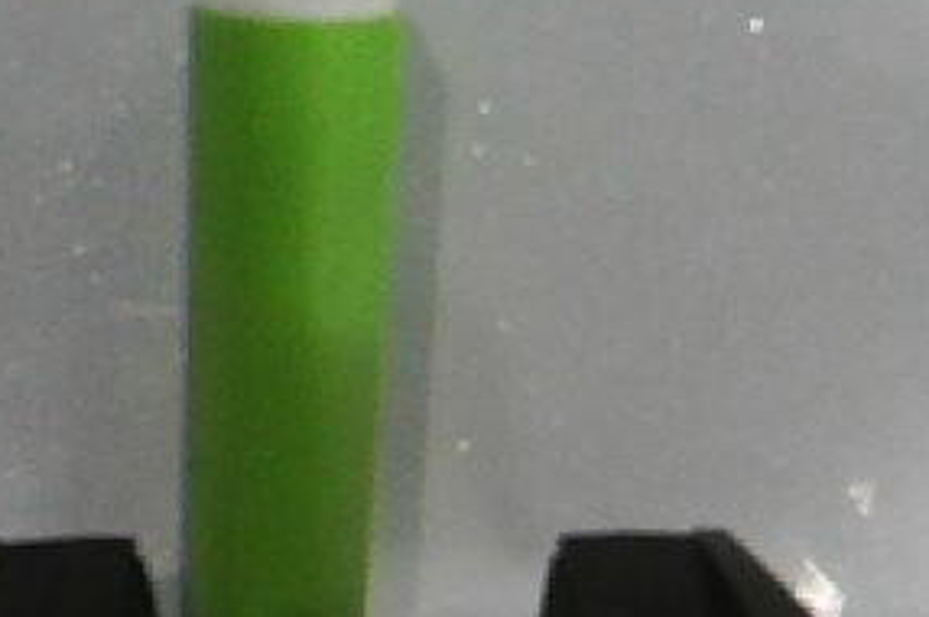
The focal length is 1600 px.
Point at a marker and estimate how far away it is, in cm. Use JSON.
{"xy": [297, 34], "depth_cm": 11.3}
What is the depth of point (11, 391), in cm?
13.8
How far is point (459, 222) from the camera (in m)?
0.132
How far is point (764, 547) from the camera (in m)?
0.136
